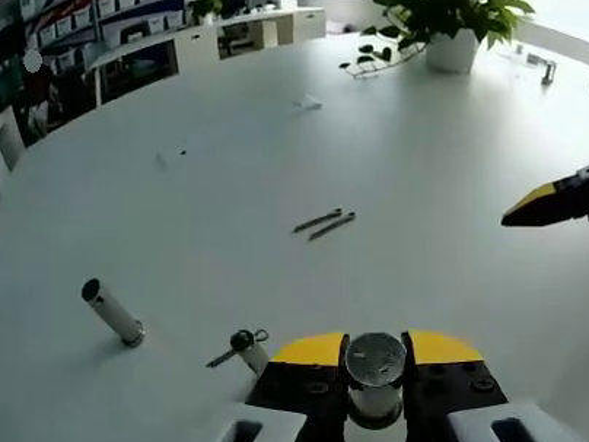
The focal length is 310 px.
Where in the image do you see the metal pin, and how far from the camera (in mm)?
(378, 365), 89 mm

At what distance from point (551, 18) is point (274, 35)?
9.445 feet

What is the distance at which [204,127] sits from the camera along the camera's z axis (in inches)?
20.22

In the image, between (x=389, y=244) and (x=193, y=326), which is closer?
(x=193, y=326)

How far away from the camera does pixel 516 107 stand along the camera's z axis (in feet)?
1.573

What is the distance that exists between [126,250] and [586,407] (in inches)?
17.47

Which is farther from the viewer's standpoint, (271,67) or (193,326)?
(271,67)

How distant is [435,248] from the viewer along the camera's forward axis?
25.7 cm

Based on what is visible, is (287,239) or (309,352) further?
(287,239)

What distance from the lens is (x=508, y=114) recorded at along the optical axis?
454mm

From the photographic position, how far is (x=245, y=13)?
117.95 inches

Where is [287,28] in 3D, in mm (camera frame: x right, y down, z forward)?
(-175, -2011, 2842)

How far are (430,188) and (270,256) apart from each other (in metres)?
0.190

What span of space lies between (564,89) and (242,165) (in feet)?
2.995

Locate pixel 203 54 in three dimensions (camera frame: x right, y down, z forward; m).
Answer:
(-0.915, -1.463, 2.465)

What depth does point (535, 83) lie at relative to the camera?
1.991 ft

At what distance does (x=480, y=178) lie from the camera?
0.321 m

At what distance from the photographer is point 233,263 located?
0.278m
